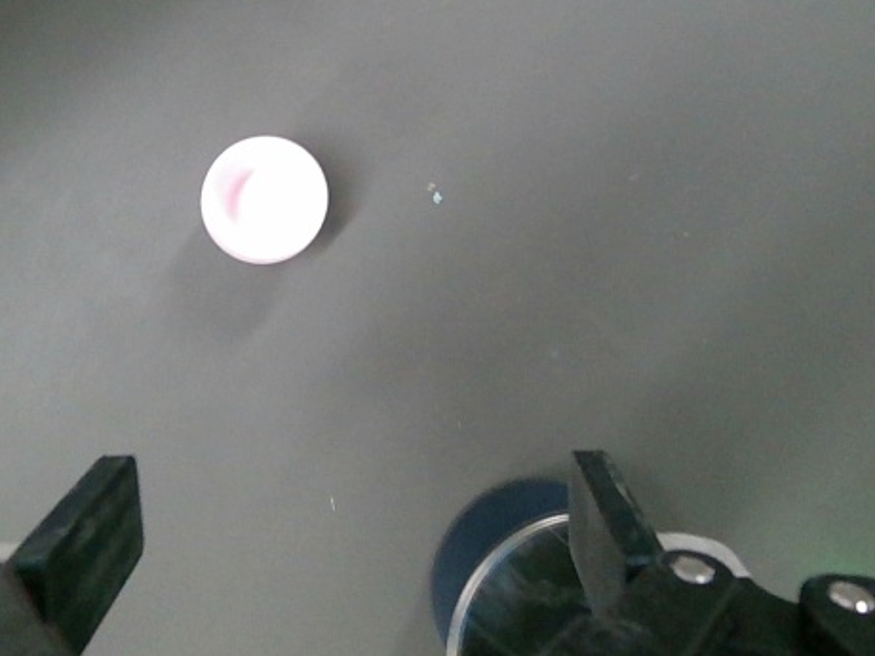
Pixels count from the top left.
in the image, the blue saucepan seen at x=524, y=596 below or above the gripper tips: Below.
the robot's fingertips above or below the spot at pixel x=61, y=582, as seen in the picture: Above.
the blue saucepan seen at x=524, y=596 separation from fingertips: 397 millimetres.
